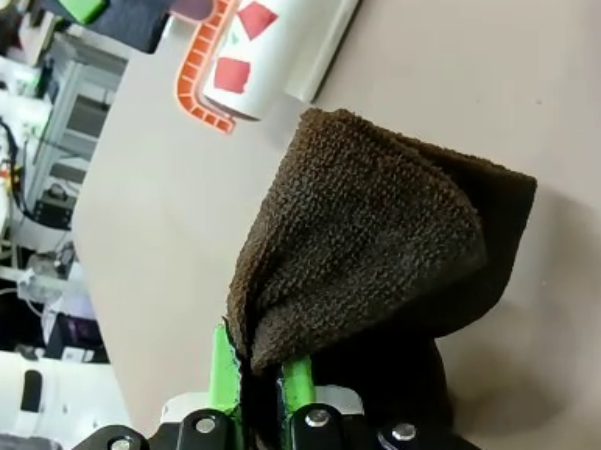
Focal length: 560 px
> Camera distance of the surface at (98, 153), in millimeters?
760 millimeters.
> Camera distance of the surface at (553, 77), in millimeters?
232 millimeters.
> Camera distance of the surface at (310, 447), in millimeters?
97 millimeters.
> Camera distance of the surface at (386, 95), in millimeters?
320 millimeters.
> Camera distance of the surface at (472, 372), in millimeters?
236 millimeters.
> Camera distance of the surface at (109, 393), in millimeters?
704 millimeters.
